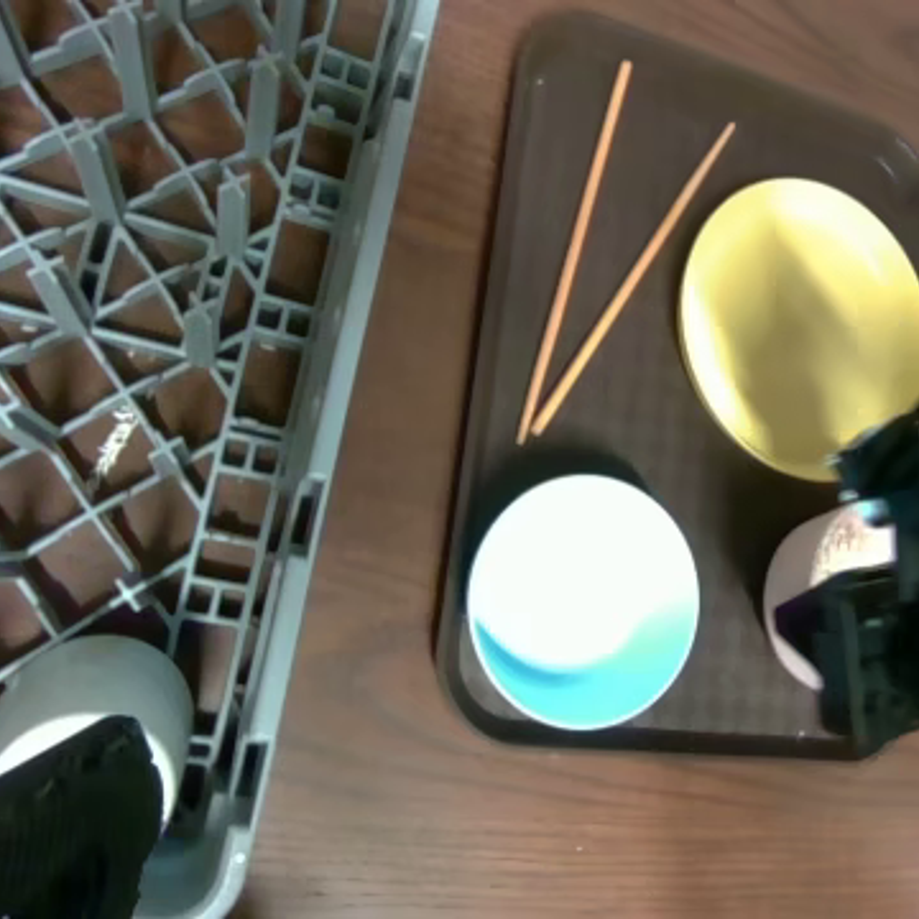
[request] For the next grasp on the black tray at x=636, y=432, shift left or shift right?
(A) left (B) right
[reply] (B)
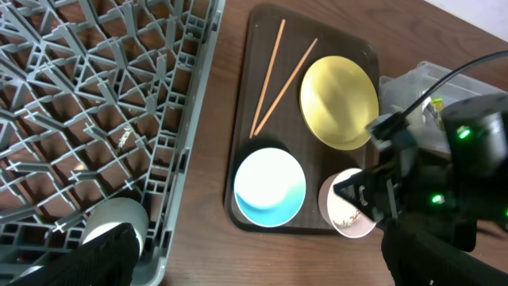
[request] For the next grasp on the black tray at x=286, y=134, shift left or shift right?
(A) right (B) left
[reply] (A)
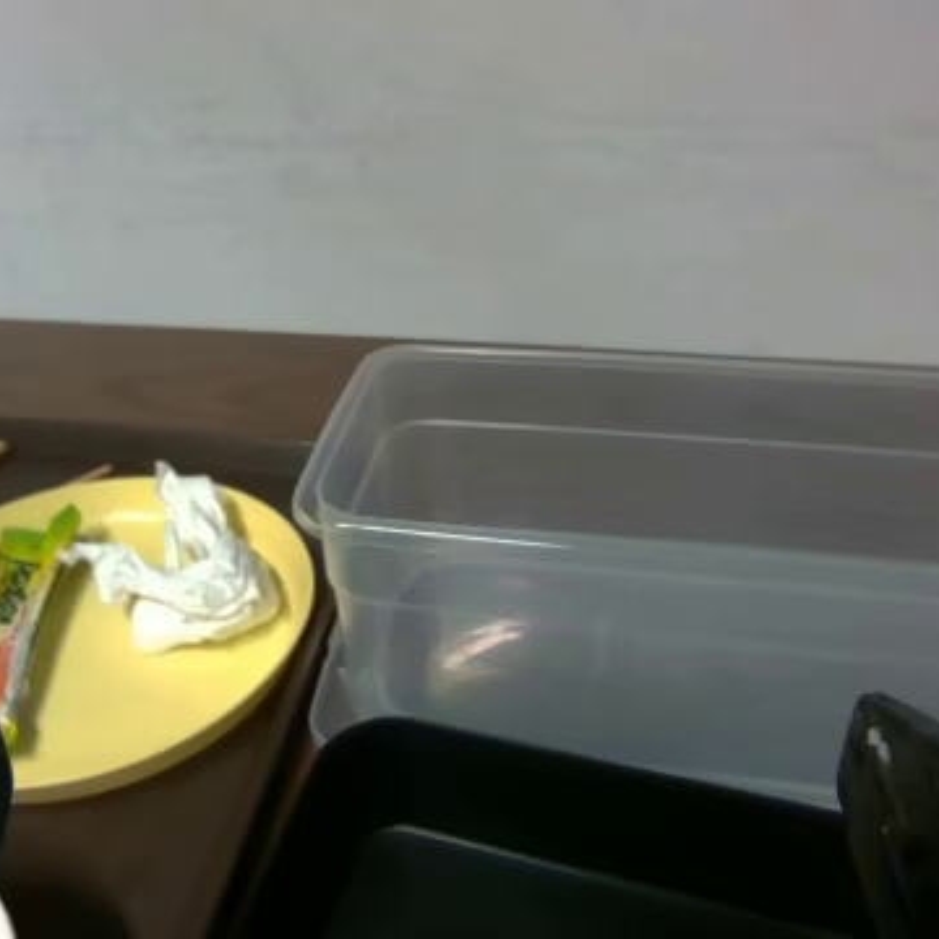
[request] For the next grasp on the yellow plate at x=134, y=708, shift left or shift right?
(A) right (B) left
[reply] (B)
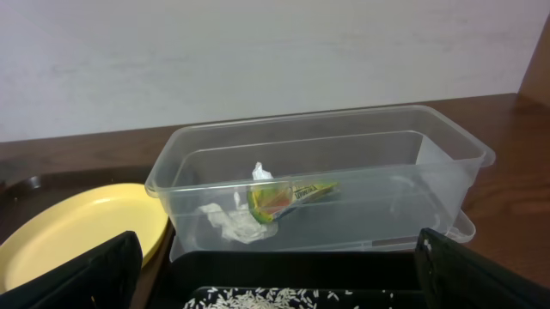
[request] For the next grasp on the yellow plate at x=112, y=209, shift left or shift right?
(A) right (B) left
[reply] (B)
